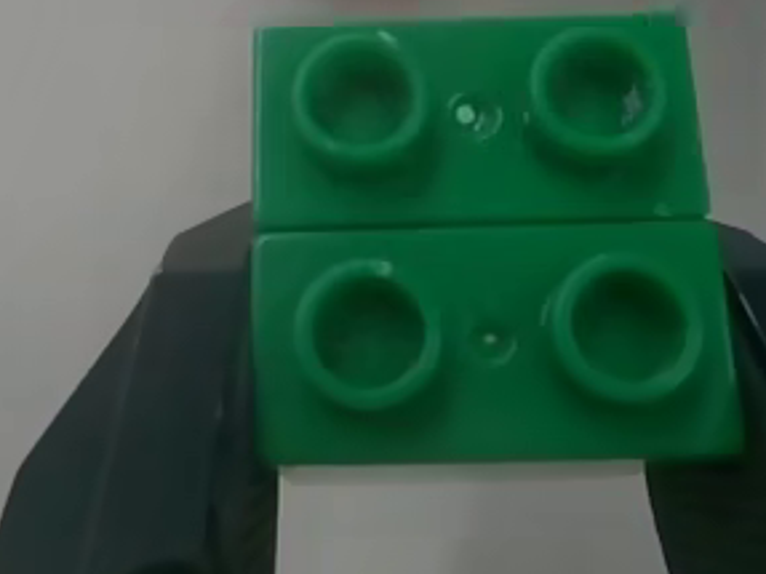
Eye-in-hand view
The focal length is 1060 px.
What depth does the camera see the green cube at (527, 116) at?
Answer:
about 78 mm
